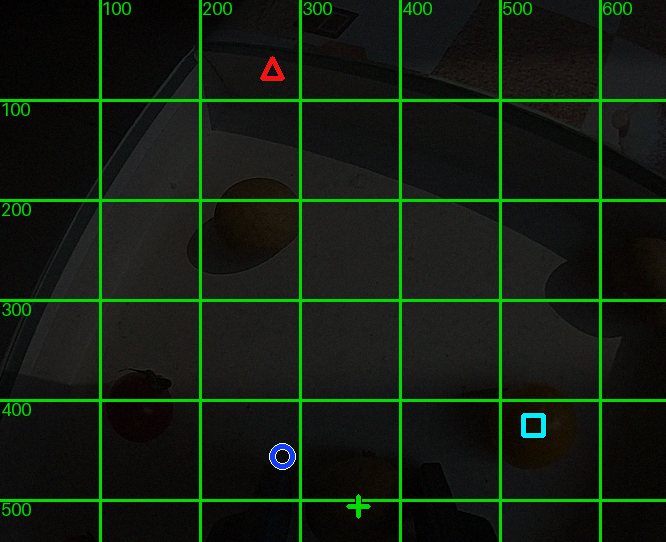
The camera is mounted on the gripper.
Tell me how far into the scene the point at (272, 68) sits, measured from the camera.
15.6 cm
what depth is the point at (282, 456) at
13.2 cm
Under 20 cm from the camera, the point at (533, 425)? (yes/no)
Yes
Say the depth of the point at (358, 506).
10.1 cm
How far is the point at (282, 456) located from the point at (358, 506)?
3.8 cm
